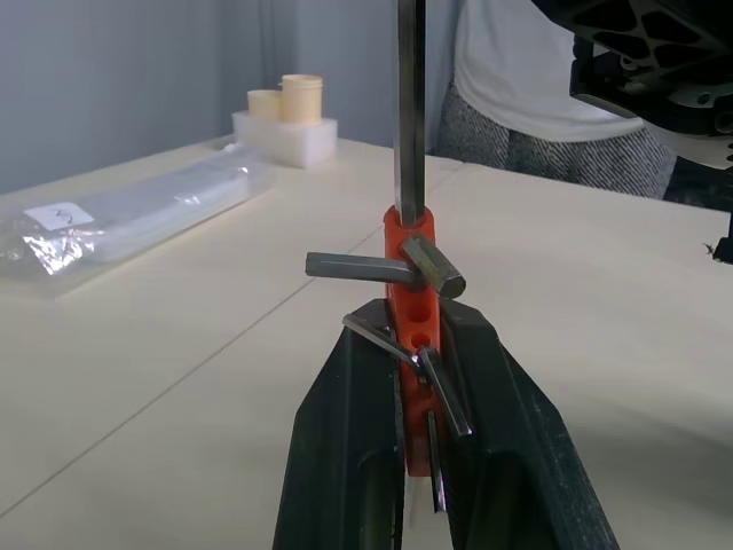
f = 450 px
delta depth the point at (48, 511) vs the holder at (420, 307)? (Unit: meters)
0.109 meters, approximately.
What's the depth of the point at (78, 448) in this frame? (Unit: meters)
About 0.214 meters from the camera.
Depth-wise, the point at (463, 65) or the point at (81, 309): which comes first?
It's the point at (81, 309).
